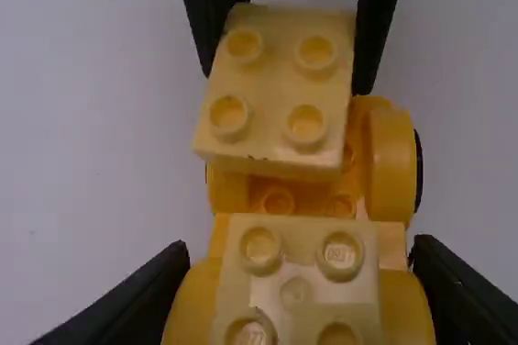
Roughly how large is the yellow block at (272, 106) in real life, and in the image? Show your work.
Physical size ≈ 4.1 cm
Endpoints: (264, 176), (285, 7)
Size in pixels = √((285 - 264)² + (176 - 7)²) = 170 px
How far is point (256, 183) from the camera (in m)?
0.093
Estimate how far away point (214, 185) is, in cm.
9.1
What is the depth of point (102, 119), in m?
0.139
